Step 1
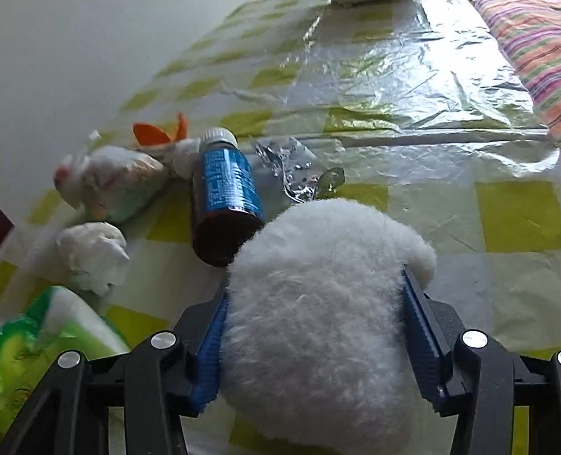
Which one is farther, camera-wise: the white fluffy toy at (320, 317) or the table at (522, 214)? the table
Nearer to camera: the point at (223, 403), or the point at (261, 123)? the point at (223, 403)
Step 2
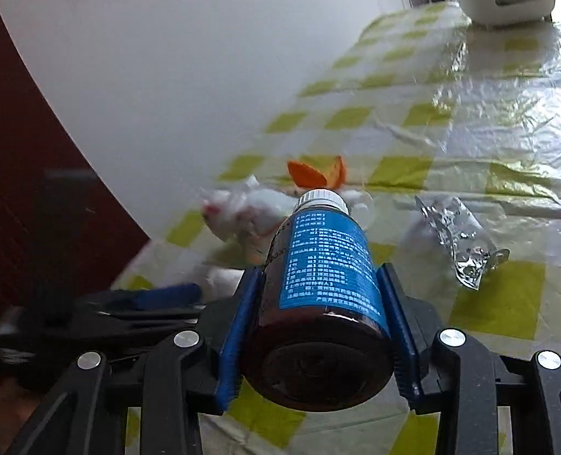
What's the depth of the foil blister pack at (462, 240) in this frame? ~21.0cm
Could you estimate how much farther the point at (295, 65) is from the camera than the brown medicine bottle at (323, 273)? ~71.1cm
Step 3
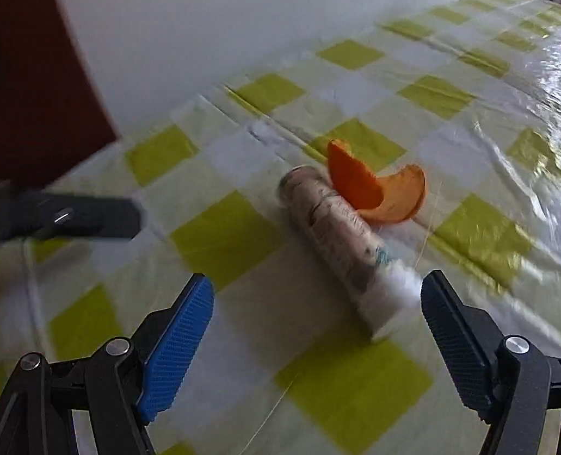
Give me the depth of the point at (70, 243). ~22.4cm
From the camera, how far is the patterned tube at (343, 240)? ~15.6cm
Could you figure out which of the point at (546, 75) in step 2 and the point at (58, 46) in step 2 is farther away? the point at (58, 46) in step 2
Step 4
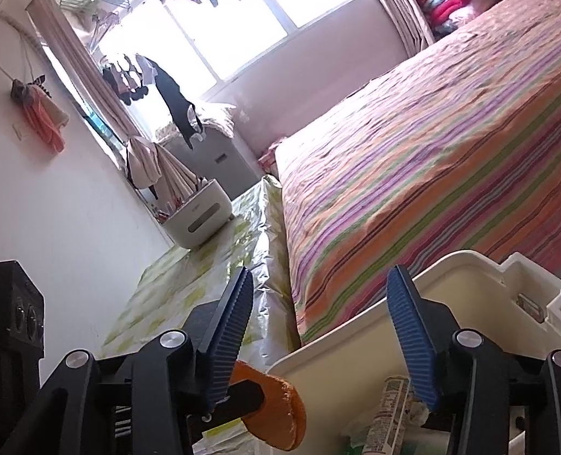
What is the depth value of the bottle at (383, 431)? ~21.9cm
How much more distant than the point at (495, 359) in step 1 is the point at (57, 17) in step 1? ~40.1cm
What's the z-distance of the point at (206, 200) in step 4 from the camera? ~88.7cm
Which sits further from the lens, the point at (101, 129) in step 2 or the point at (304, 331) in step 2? the point at (101, 129) in step 2
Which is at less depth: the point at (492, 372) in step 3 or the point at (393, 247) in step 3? the point at (492, 372) in step 3
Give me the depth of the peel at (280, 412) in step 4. ~15.2cm
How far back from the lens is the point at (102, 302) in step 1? ~20.8cm
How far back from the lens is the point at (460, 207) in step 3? ~18.6cm
